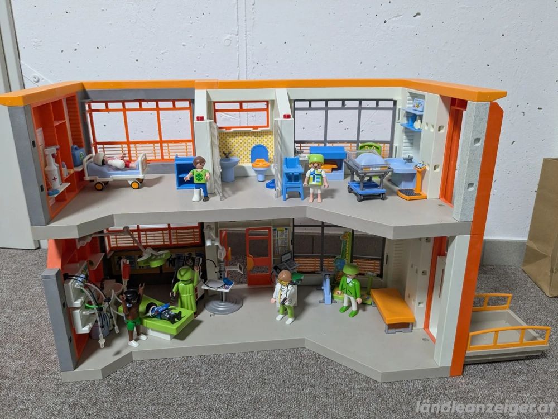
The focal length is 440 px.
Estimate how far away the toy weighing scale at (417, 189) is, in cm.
53.8
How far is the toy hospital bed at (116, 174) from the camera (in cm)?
56.1
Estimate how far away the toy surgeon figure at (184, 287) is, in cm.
60.9
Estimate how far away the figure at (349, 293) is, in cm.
58.6
